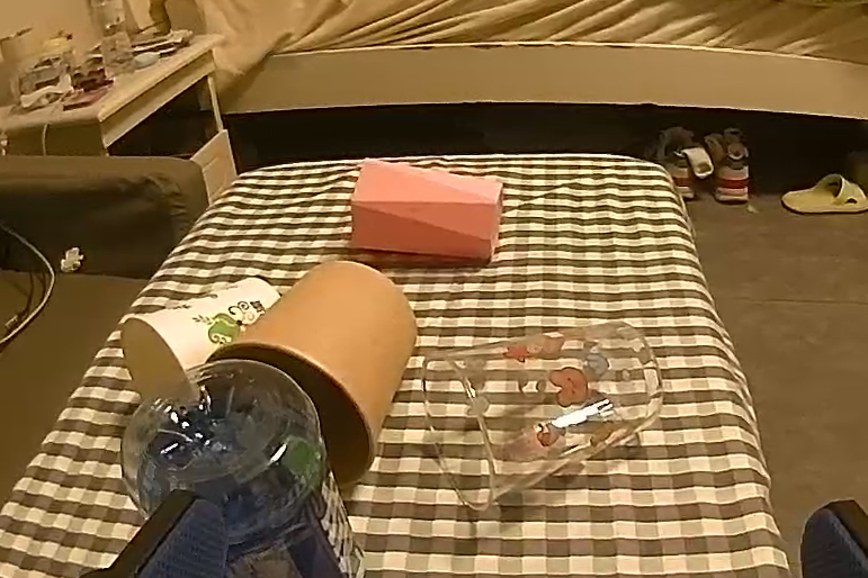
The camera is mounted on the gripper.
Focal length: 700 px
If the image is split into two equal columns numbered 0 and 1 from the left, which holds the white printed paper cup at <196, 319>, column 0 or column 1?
column 0
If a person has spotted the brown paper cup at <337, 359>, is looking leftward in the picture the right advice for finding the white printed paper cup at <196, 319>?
yes
